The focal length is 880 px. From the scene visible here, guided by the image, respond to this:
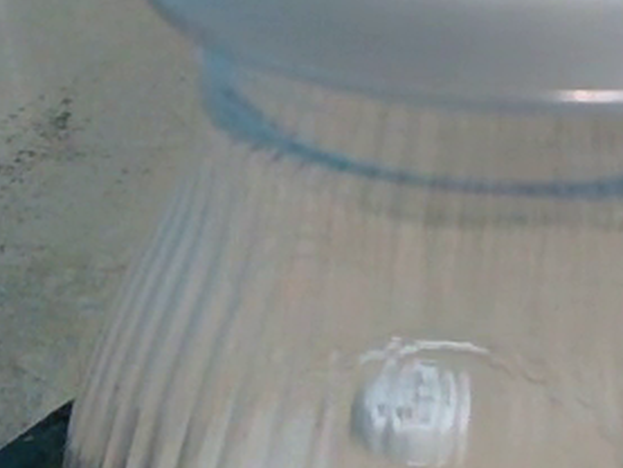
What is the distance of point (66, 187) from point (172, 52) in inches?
5.29

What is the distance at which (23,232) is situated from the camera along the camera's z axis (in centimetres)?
34.8

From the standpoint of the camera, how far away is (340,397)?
7.1cm

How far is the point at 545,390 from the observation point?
70mm

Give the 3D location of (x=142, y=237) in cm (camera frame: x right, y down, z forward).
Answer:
(-6.3, 0.0, 34.4)

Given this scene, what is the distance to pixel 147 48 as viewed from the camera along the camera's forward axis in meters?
0.487

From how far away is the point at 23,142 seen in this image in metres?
0.405

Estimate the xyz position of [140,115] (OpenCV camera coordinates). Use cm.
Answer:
(-7.9, -5.6, 42.3)

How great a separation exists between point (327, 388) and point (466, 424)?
11mm

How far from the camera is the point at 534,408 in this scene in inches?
2.75

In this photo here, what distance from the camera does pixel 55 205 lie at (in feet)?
1.192

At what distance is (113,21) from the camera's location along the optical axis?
52.1 centimetres

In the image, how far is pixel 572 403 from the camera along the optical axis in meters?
0.070

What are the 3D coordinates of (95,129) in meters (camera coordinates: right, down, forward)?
(-0.097, -0.048, 0.413)

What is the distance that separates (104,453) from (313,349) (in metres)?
0.019
